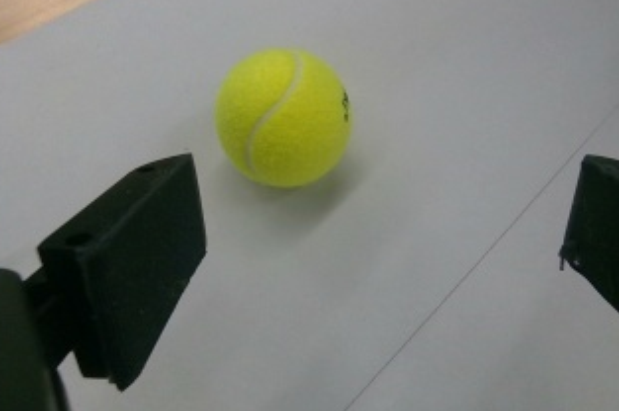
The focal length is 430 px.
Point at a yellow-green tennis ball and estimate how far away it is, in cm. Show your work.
Position in the image: (283, 121)
Endpoints: (282, 50), (282, 186)
Size in the image = 186 - 50 = 136 px
True size: about 6.1 cm
Distance = focal length * true size / size in the image = 430 * 6.1 / 136 = 19.3 cm
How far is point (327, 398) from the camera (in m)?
0.183
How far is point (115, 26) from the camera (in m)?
0.277
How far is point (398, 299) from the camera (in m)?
0.206
